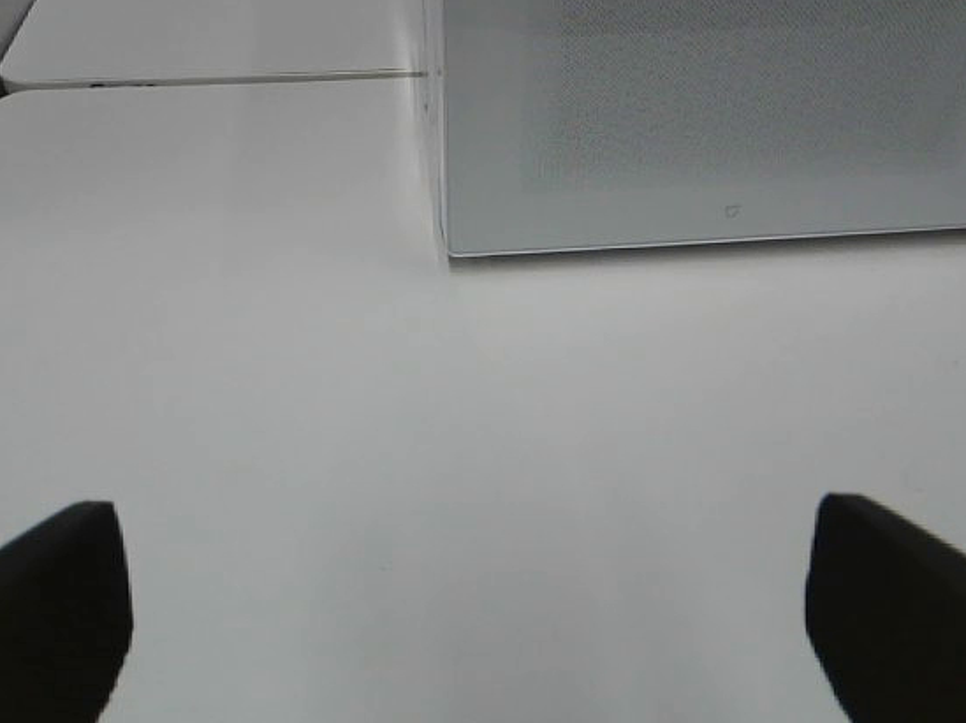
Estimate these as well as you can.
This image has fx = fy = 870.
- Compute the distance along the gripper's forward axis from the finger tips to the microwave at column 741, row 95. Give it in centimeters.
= 30.7
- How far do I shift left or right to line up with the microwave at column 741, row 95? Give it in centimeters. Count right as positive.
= 12.6
